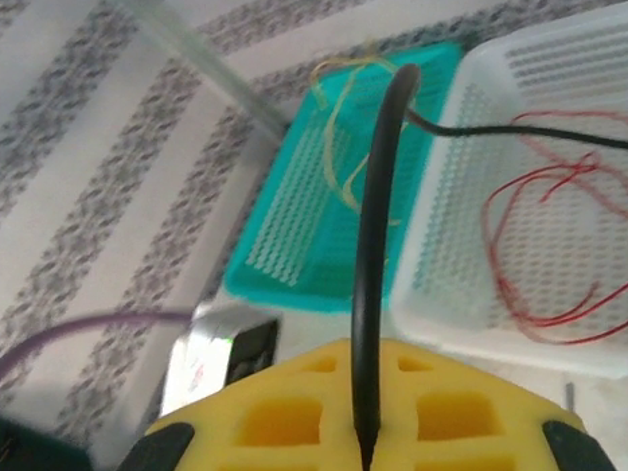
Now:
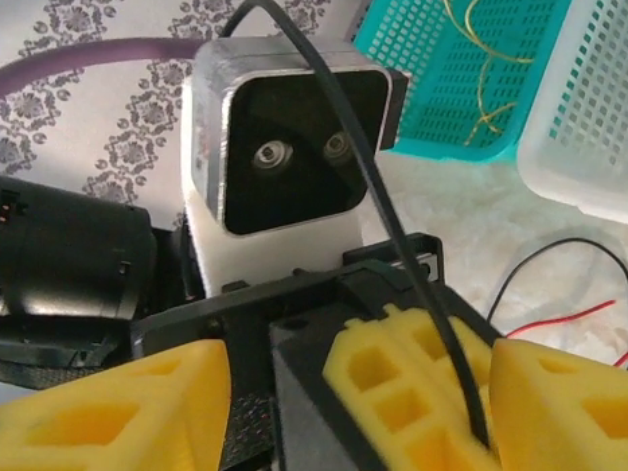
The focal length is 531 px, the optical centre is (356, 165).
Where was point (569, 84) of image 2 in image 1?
[425, 244]
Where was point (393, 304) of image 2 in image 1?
hidden
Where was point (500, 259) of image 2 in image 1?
hidden
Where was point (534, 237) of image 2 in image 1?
hidden
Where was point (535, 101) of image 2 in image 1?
[400, 259]
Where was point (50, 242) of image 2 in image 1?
moved
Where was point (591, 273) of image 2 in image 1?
hidden
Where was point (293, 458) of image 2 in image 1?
out of view
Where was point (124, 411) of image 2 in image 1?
on the gripper
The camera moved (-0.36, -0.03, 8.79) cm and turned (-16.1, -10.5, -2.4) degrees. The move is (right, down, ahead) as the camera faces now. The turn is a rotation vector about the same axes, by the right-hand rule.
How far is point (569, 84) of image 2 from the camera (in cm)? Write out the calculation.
Same point in image 1: (425, 244)
Lens distortion: small
With the camera's turn undone = (425, 244) rotated by (16.1, 10.5, 2.4) degrees = (527, 99)
Shift in x = 527 - 569 = -42 px
Pixels from centre = 527 - 356 = 171 px
Depth = (focal length · move right - pixels from centre · move ahead) / shift = (531 · (-0.36) - 171 · 8.79) / (-42) = (-191.16 - 1503.09) / (-42) = -1694.25 / (-42) = 40.3 cm
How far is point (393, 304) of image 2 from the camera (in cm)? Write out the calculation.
Same point in image 1: hidden, so can't triangulate
Depth ≈ 12.5 cm
